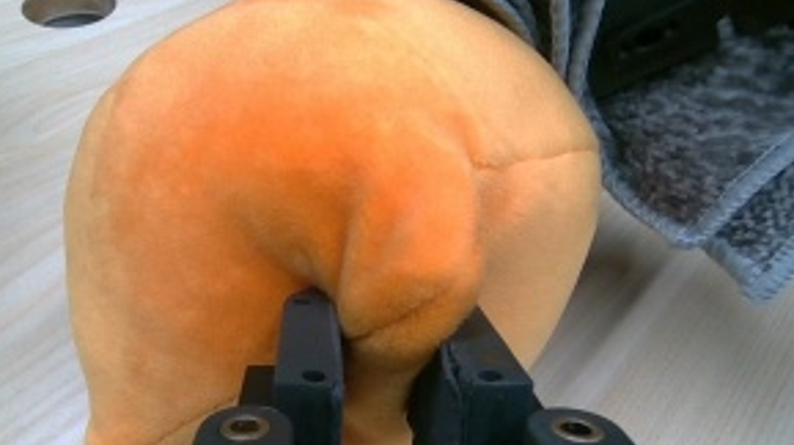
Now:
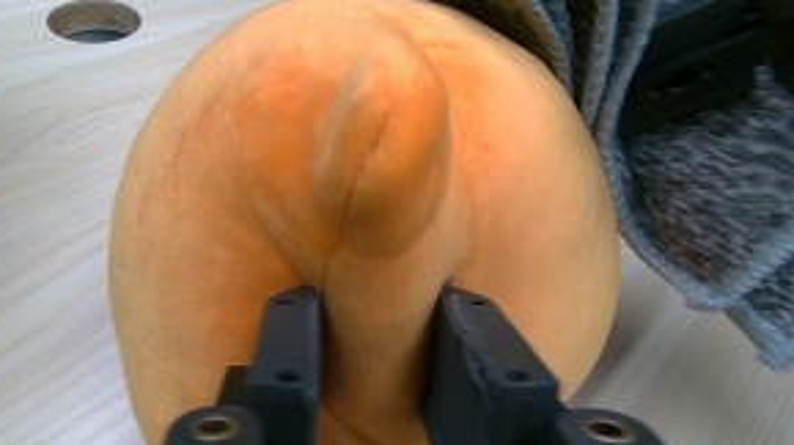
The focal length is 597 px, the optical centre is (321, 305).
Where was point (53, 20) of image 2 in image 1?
[28, 7]
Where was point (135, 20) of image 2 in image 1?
[111, 2]
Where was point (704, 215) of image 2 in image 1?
[679, 161]
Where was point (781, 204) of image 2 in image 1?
[749, 144]
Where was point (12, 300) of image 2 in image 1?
out of view
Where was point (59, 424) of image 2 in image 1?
[38, 410]
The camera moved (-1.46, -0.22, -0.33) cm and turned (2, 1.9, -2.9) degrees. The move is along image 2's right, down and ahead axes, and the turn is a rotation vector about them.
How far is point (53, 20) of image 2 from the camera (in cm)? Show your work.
In image 1: (28, 7)
Lens distortion: small
With the camera's turn undone = (28, 7) rotated by (-2, -1.9, 2.9) degrees = (23, 13)
Disparity in x = 23 - 53 = -30 px
Pixels from centre = 23 - 321 = -298 px
Depth = (focal length × move right - pixels from centre × move ahead) / disparity = (597 × (-1.46) - (-298) × (-0.33)) / (-30) = (-871.62 - 98.34) / (-30) = -969.96 / (-30) = 32.3 cm
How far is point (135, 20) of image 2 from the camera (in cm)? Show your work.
In image 1: (111, 2)
Lens distortion: small
With the camera's turn undone = (111, 2) rotated by (-2, -1.9, 2.9) degrees = (107, 14)
Disparity in x = 107 - 135 = -28 px
Pixels from centre = 107 - 321 = -214 px
Depth = (focal length × move right - pixels from centre × move ahead) / disparity = (597 × (-1.46) - (-214) × (-0.33)) / (-28) = (-871.62 - 70.62) / (-28) = -942.24 / (-28) = 33.7 cm
